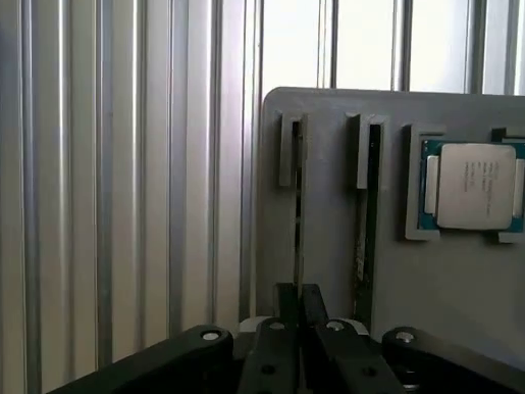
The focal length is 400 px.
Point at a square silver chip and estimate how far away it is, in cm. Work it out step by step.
Location: (478, 170)
Edges: (473, 228), (478, 144)
Apparent size = sqrt((478 - 473)^2 + (228 - 144)^2) = 84 px
Actual size ≈ 4.1 cm
Depth = focal length * actual size / apparent size = 400 * 4.1 / 84 = 19.5 cm
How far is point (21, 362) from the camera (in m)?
0.221
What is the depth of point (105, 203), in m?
0.220
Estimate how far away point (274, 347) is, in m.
0.097
